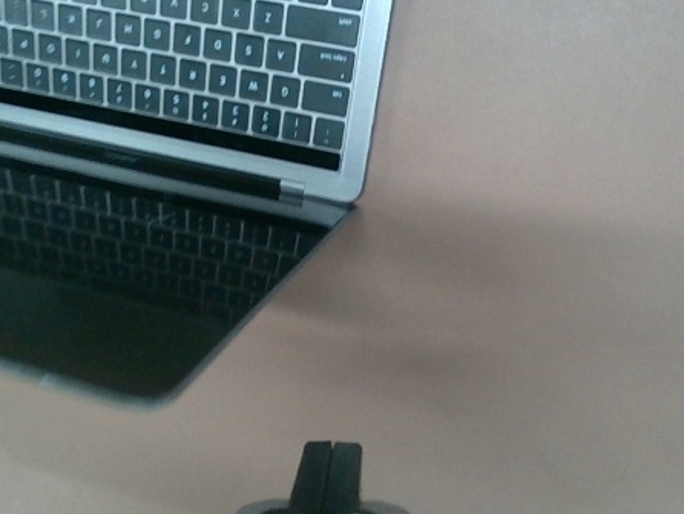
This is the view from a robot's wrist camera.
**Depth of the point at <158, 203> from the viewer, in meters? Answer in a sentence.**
As far as I can tell, the point at <158, 203> is 0.307 metres from the camera.

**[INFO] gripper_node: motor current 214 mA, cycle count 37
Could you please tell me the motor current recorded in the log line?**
214 mA

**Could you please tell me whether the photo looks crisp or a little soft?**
A little soft and grainy

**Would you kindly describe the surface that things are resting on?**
It is a plain, smooth surface with a pinkish-beige colour.

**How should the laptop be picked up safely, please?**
Close it gently, then support its base

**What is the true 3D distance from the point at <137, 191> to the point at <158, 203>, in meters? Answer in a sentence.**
The distance separating the point at <137, 191> and the point at <158, 203> is roughly 0.021 metres.

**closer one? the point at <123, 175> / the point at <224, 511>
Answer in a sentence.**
Of the point at <123, 175> and the point at <224, 511>, nearest the camera position is the point at <123, 175>.

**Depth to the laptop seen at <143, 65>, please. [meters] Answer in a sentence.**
The distance between the lens and the laptop seen at <143, 65> is 0.351 metres.

